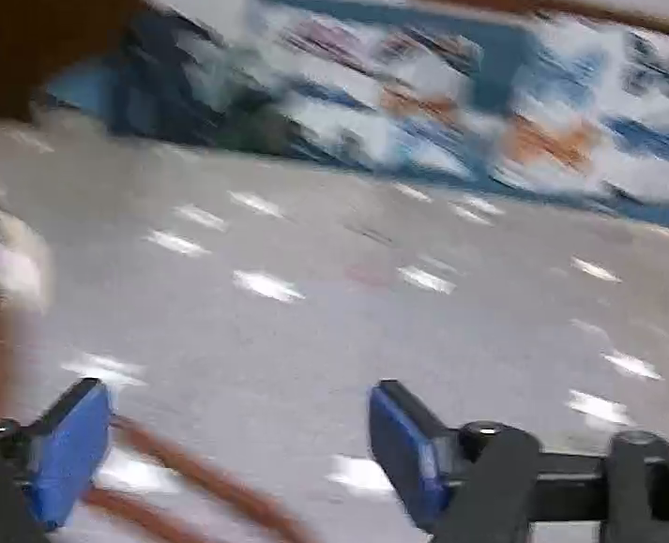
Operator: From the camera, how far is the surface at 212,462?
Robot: Roughly 0.259 m.
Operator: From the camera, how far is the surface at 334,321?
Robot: Roughly 0.370 m.
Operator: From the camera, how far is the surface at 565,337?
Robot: Roughly 0.381 m.
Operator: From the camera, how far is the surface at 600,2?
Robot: Roughly 2.283 m.
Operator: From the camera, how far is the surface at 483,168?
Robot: Roughly 1.736 m.
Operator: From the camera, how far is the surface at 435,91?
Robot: Roughly 1.771 m.
